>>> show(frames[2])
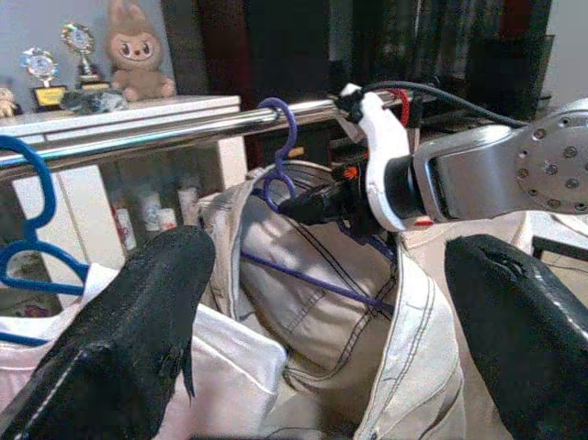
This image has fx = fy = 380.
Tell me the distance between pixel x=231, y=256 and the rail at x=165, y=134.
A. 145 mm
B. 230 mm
A.
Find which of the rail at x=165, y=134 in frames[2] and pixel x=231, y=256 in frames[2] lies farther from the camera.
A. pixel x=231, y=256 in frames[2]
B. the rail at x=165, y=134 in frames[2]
A.
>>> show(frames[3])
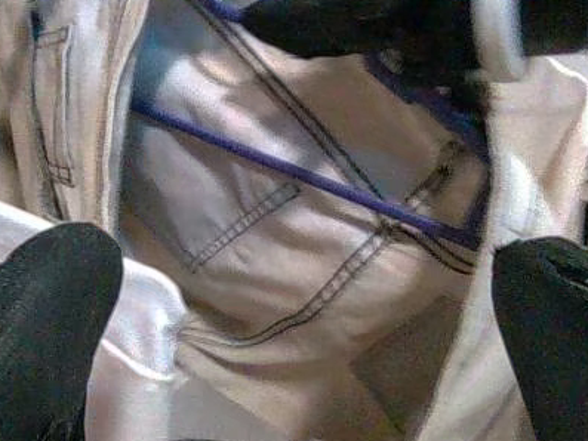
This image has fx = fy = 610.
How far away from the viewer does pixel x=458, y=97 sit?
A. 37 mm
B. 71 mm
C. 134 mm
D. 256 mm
D.
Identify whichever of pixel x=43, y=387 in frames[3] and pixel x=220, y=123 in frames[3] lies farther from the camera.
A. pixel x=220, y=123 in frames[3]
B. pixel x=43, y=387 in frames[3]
A.
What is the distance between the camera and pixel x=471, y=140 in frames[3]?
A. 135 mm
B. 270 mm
B.
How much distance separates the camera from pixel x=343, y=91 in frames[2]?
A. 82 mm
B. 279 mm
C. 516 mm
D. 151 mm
B.
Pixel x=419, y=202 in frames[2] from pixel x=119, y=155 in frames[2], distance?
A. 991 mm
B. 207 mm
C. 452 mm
B.
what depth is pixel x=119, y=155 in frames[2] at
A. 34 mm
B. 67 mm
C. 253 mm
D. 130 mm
C.
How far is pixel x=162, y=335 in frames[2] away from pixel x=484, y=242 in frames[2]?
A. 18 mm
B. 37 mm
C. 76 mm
C.
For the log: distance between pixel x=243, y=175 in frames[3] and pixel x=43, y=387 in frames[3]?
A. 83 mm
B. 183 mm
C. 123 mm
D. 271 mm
D.
